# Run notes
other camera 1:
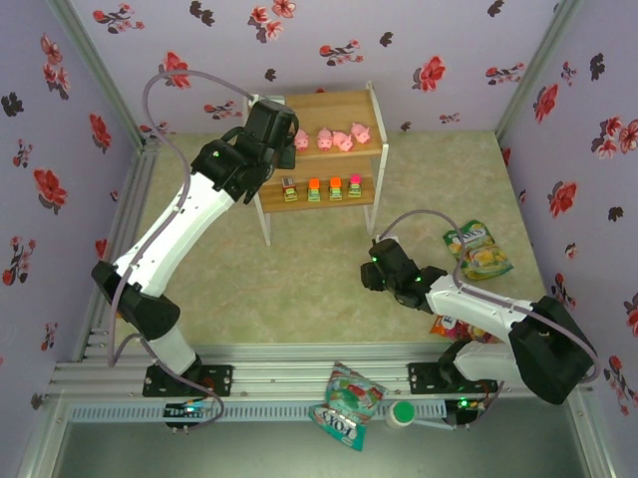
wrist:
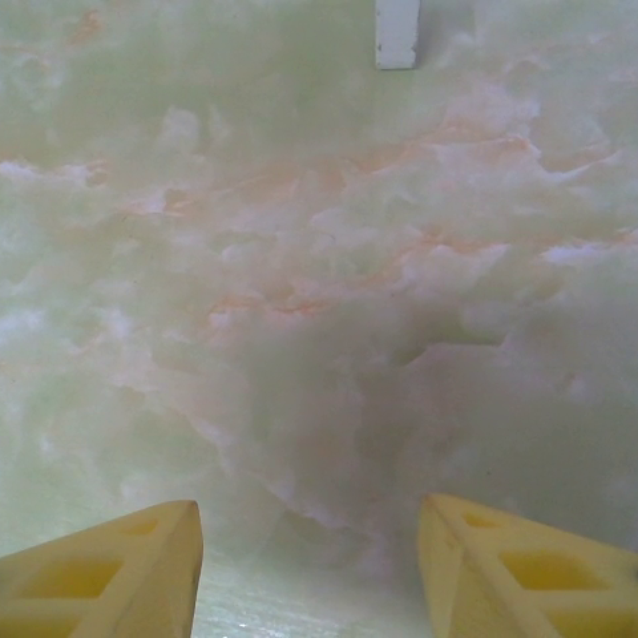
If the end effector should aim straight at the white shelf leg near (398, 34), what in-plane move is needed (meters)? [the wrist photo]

right 0.026 meters, up 0.085 meters

